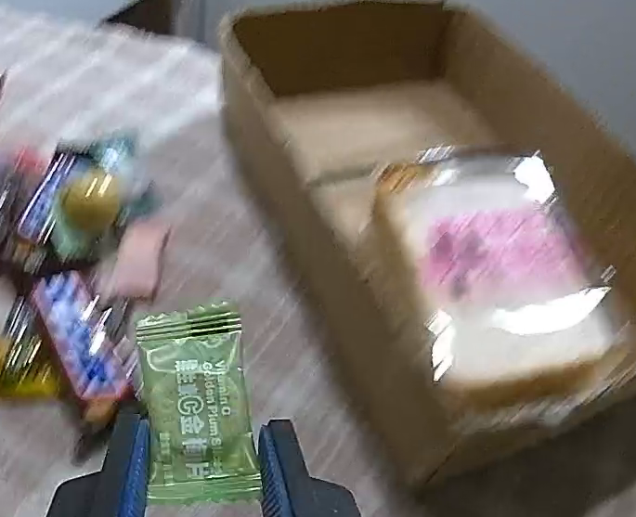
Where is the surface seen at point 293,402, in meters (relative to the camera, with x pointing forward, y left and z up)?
(0.222, 0.009, -0.057)

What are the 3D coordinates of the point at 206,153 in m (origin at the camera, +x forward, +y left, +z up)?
(0.314, 0.061, 0.059)

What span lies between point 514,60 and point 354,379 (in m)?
0.22

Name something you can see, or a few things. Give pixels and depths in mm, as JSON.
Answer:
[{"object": "blue-white bar", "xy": [82, 342], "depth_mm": 196}, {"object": "green plum-candy sachet", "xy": [195, 413], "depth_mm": 118}, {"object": "yellow bar", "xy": [2, 372], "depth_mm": 198}, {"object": "wrapped bread slice", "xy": [510, 269], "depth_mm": 224}, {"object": "open cardboard box", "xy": [258, 111], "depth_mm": 254}]

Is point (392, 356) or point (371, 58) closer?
point (392, 356)

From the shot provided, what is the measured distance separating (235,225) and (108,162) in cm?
7.1

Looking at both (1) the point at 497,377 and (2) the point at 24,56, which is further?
(2) the point at 24,56

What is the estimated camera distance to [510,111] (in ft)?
1.09

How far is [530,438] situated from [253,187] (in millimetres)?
188

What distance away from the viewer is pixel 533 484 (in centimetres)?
21.0

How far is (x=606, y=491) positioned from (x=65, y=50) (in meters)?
0.44

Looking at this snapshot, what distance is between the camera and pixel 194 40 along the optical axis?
0.89 meters

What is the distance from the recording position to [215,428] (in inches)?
4.63

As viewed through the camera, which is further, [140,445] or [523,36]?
[523,36]

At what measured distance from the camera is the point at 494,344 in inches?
8.07

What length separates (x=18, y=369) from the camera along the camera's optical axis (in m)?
0.20

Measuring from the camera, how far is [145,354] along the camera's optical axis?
0.397ft

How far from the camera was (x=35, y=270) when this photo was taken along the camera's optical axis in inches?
9.44
